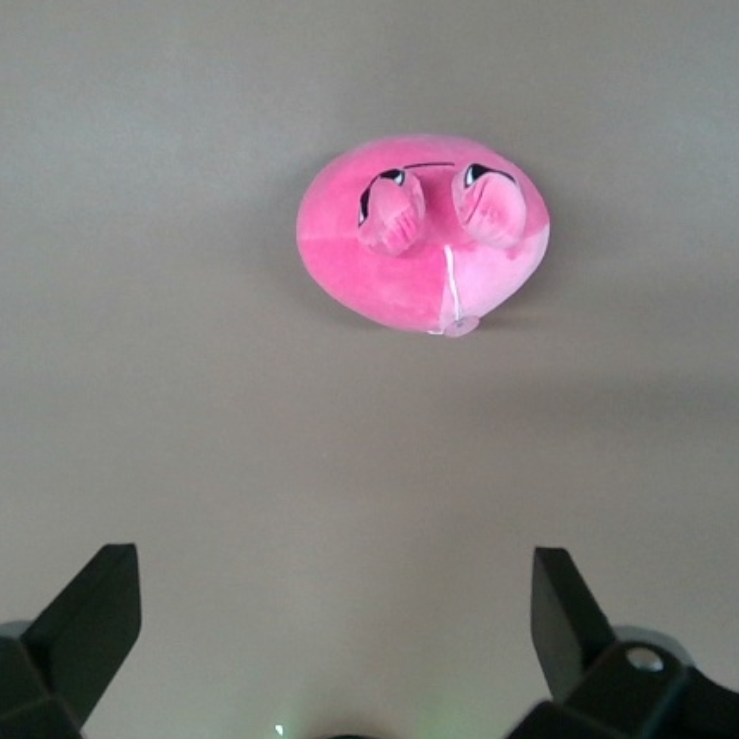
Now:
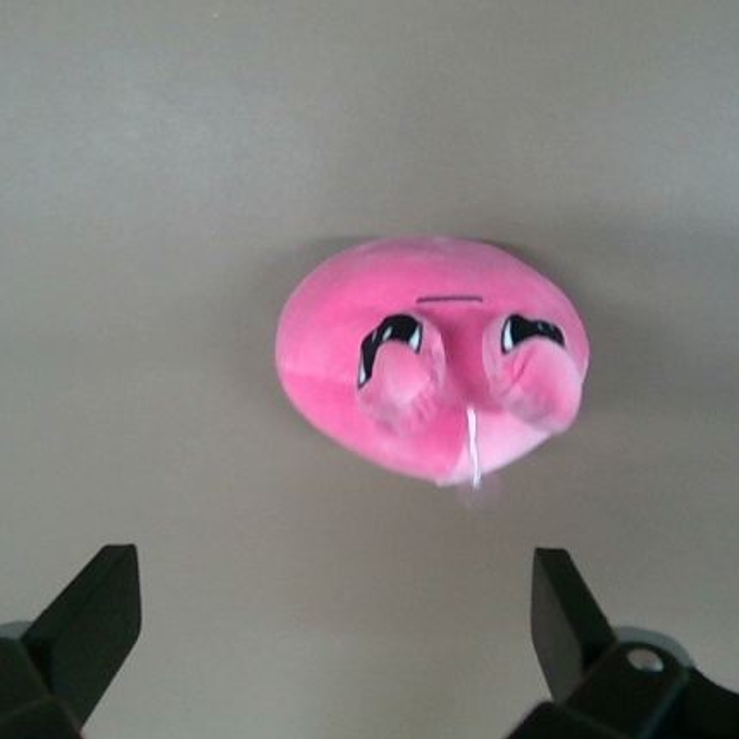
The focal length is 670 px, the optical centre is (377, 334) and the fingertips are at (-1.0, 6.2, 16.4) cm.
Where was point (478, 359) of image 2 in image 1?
[449, 203]
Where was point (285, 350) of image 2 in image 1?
[303, 225]
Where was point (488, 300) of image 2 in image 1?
[458, 164]
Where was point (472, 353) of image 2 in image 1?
[446, 201]
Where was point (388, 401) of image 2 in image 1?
[379, 221]
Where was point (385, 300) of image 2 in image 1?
[378, 169]
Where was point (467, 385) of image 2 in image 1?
[444, 227]
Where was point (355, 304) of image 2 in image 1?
[356, 175]
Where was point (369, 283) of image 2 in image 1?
[367, 160]
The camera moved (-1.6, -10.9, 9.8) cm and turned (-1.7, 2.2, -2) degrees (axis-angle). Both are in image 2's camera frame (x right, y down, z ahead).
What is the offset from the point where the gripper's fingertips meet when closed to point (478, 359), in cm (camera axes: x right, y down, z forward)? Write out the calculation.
Match in image 1: (449, 203)
Lens distortion: small
Without the rotation = (449, 203) rotated by (1.7, -2.2, 2) degrees = (428, 185)
Shift in y = 185 - 359 = -174 px
Pixels from centre = 185 - 334 = -149 px
Depth = (focal length · move down - pixels from centre · move ahead) / shift = (670 · (-10.9) - (-149) · 9.8) / (-174) = (-7303 - (-1460.2)) / (-174) = -5842.8 / (-174) = 33.6 cm
Right of the camera = (x - centre x) · depth / focal length = (478 - 377) · 33.6 / 670 = 5.1 cm
Down from the camera = (y - centre y) · depth / focal length = (359 - 334) · 33.6 / 670 = 1.3 cm
Offset = (right, down, depth) - fingertips = (5.1, 1.3, 33.6) - (-1.0, 6.2, 16.4) = (6.1, -4.9, 17.2) cm
Between the fingers? no
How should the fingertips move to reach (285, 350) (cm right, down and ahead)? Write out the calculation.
Match in image 1: (303, 225)
Lens distortion: small
Without the rotation = (303, 225) rotated by (1.7, -2.2, 2) degrees = (281, 201)
Shift in y = 201 - 350 = -149 px
Pixels from centre = 201 - 334 = -133 px
Depth = (focal length · move down - pixels from centre · move ahead) / shift = (670 · (-10.9) - (-133) · 9.8) / (-149) = (-7303 - (-1303.4)) / (-149) = -5999.6 / (-149) = 40.3 cm
Right of the camera = (x - centre x) · depth / focal length = (285 - 377) · 40.3 / 670 = -5.5 cm
Down from the camera = (y - centre y) · depth / focal length = (350 - 334) · 40.3 / 670 = 1.0 cm
Offset = (right, down, depth) - fingertips = (-5.5, 1.0, 40.3) - (-1.0, 6.2, 16.4) = (-4.5, -5.2, 23.9) cm
Between the fingers? no
